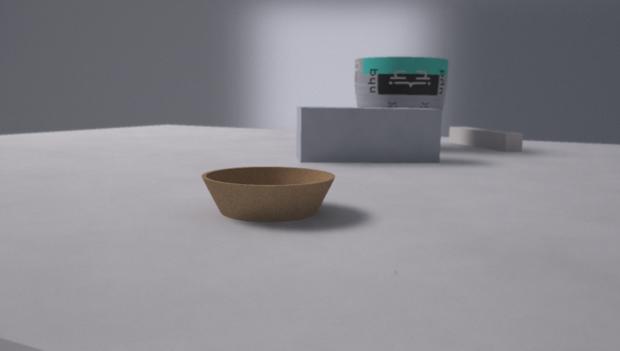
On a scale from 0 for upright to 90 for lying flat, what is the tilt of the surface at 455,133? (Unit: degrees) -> 0 deg
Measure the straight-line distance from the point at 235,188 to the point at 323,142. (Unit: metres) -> 0.220 meters
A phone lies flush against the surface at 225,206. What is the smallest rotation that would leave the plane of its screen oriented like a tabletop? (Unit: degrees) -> 62 deg
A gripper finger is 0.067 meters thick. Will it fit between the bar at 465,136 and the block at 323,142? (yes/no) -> yes
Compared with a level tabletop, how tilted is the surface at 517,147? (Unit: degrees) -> 90 deg
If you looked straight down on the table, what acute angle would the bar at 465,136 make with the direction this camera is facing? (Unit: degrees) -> 13 deg
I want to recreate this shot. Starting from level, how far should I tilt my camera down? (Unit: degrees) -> 8 deg
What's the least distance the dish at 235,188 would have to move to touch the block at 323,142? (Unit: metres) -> 0.157 meters
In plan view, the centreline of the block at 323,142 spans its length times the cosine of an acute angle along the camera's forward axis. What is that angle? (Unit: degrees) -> 84 deg
